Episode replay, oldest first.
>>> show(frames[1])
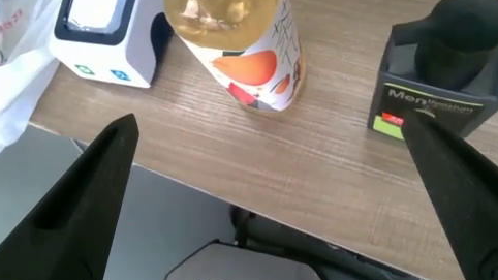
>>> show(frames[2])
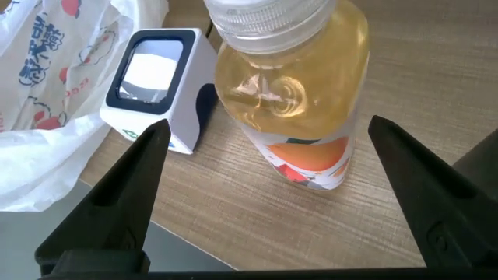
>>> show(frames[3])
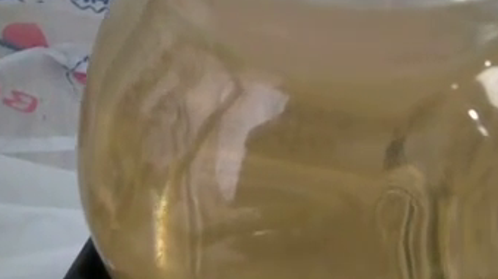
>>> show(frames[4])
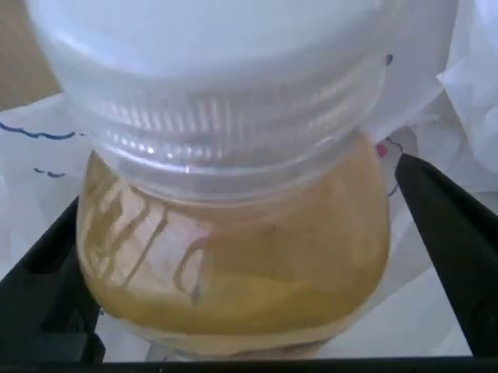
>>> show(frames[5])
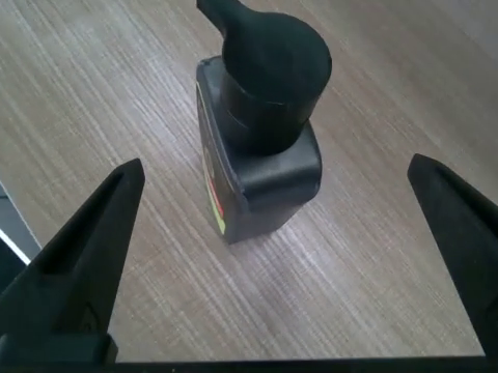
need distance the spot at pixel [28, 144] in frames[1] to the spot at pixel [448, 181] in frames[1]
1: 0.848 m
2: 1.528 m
2
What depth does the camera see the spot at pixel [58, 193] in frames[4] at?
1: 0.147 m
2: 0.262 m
1
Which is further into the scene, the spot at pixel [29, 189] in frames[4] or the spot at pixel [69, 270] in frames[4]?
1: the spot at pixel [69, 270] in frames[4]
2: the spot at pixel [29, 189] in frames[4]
2
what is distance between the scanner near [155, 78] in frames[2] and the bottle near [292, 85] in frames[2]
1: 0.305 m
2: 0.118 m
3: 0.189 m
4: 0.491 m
3
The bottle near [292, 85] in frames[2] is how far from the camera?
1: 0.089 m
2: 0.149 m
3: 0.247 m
1
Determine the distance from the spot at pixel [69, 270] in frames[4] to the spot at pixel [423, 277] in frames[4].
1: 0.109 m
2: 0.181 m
2
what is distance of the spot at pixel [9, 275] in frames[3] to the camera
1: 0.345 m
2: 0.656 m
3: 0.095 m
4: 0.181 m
4
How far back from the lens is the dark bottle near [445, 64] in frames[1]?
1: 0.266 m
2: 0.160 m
2
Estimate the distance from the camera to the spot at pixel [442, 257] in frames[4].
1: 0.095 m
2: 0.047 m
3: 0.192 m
1
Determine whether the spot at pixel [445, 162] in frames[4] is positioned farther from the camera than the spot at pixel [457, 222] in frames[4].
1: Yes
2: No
1
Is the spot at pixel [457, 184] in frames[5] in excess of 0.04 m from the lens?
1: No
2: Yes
2
